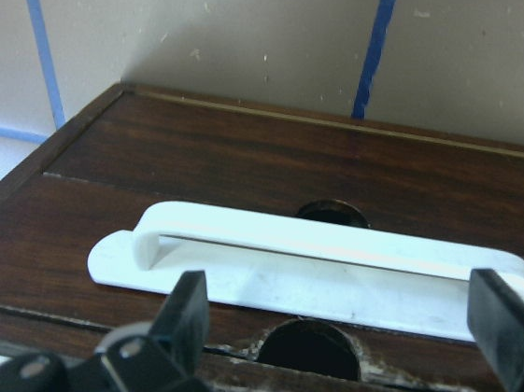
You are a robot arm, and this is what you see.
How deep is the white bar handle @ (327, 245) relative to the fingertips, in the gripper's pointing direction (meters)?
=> Approx. 0.015 m
